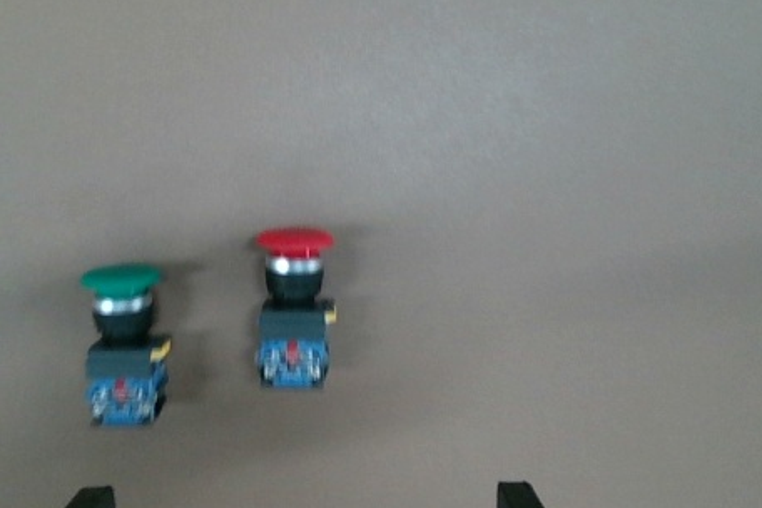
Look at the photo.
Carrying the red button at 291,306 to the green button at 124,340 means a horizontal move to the left in the frame.
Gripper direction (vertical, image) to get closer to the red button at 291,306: up.
